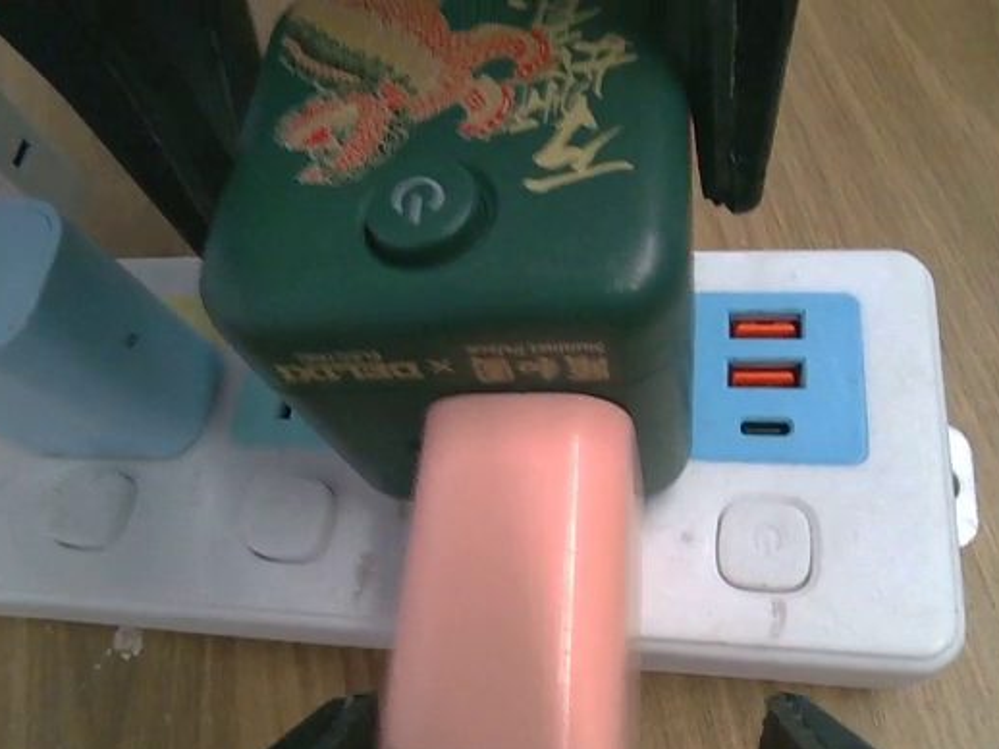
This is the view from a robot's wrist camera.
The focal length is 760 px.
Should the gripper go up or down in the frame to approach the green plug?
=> up
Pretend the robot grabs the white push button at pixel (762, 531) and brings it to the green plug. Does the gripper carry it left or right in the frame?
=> left
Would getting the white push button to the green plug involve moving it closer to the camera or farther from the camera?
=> closer
